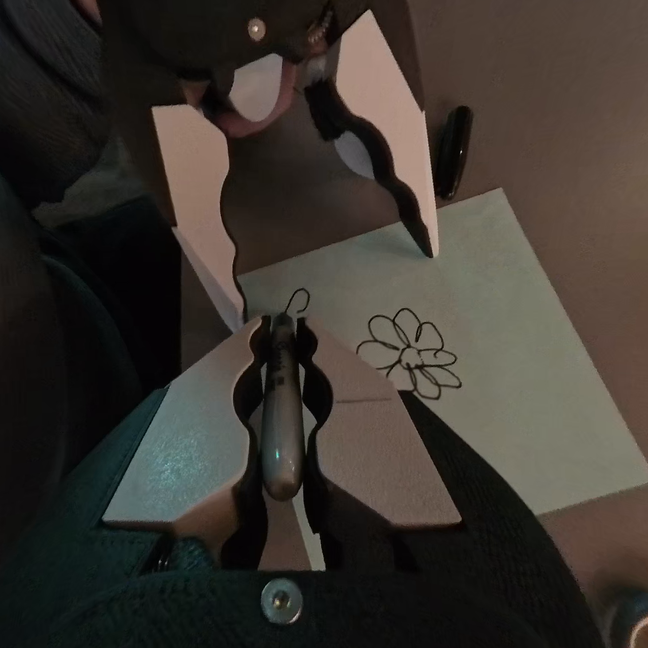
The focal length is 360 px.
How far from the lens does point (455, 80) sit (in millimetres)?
233

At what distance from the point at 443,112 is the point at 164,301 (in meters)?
0.28

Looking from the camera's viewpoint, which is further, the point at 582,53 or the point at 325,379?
the point at 582,53

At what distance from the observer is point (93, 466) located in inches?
2.64

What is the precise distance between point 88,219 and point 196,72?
0.33 metres

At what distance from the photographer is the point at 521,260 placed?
0.20 meters

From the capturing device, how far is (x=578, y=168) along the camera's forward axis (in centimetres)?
21.5

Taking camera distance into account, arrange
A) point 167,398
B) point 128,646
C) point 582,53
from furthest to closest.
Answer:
point 582,53
point 167,398
point 128,646

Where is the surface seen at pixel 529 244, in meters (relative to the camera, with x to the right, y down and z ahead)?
(0.103, -0.039, 0.202)

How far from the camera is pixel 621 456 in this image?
0.562 feet

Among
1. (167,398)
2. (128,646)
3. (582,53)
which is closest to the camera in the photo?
(128,646)

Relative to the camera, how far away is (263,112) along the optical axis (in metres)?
0.16

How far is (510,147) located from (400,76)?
97mm

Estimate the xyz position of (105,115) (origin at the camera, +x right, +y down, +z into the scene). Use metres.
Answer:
(-0.139, -0.129, 0.222)

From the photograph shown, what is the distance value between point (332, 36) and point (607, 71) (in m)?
0.18

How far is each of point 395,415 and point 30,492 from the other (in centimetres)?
18.6

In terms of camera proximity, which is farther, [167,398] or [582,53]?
[582,53]

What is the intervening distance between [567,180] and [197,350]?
0.707 feet

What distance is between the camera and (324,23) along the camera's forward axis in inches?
5.63

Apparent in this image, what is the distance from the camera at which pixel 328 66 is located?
15.2 cm

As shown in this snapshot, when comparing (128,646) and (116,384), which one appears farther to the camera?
(116,384)

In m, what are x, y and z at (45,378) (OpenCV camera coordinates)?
(-0.154, 0.031, 0.177)

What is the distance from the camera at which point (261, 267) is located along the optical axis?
19.8 cm
